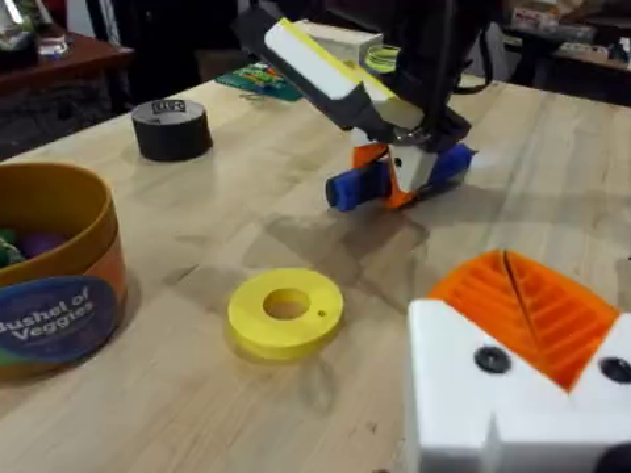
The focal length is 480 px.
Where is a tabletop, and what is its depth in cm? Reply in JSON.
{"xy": [167, 393], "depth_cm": 31.9}
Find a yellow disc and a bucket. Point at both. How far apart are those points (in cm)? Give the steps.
Yellow disc: at (285, 312), depth ~ 38.4 cm
Bucket: at (42, 284), depth ~ 27.9 cm
Offset in the image plane ~ 12.4 cm
Depth offset = 38.4 - 27.9 = 10.5 cm
Distance = sqrt(offset in the image plane**2 + depth offset**2) = sqrt(12.4**2 + 10.5**2) = 16.2 cm
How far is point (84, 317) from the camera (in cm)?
31.6
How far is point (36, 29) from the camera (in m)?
1.246
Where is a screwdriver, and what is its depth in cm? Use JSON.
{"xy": [363, 184], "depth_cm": 48.4}
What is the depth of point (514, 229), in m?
0.517
